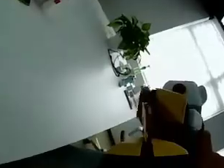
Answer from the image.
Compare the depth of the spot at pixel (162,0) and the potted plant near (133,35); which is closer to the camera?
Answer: The potted plant near (133,35) is closer to the camera.
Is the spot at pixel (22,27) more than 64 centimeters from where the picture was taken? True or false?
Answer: False.
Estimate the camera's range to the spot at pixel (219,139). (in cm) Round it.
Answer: Roughly 209 centimeters.
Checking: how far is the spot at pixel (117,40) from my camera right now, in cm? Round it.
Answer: It's about 118 centimeters away.
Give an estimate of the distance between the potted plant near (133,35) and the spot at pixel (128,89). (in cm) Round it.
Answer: About 45 centimeters.
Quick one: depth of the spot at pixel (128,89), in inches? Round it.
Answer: About 52 inches.
